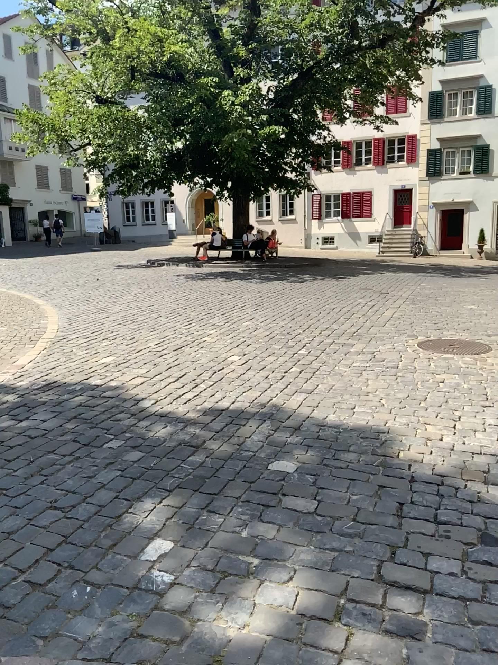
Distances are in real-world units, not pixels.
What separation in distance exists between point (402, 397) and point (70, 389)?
286 centimetres

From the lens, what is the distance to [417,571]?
234cm

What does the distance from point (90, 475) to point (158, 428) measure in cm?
79

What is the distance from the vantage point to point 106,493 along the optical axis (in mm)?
3057

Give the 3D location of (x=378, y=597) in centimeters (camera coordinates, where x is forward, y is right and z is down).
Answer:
(219, 51, 105)

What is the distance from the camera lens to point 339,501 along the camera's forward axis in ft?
9.60

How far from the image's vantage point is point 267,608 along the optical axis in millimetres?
2137

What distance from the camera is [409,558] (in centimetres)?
242

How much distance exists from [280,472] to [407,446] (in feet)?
2.99

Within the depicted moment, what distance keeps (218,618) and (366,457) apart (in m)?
1.65

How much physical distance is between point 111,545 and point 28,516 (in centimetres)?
55

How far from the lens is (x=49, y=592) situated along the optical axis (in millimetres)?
2273

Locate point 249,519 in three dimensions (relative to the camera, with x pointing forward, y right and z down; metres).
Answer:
(2.77, -0.01, 0.94)

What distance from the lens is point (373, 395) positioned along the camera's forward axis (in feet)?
15.0

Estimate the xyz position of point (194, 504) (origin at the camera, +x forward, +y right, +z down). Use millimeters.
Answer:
(2932, -294, 918)

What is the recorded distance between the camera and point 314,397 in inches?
180

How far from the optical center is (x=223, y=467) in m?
3.36
